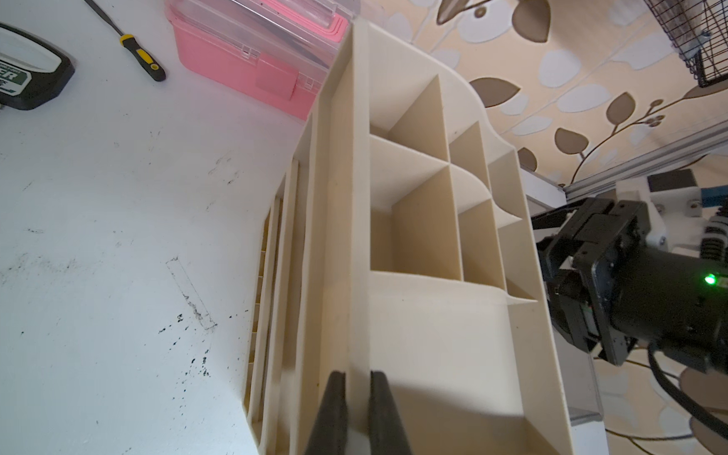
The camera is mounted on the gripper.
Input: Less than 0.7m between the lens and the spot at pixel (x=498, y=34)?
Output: yes
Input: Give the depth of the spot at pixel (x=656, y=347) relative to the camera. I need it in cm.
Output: about 18.3cm
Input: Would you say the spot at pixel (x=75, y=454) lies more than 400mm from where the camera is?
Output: no
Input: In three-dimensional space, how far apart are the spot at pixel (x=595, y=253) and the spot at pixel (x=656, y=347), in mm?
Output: about 64mm
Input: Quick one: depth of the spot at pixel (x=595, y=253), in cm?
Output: about 19.5cm
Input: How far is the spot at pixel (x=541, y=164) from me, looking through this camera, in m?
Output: about 0.740m
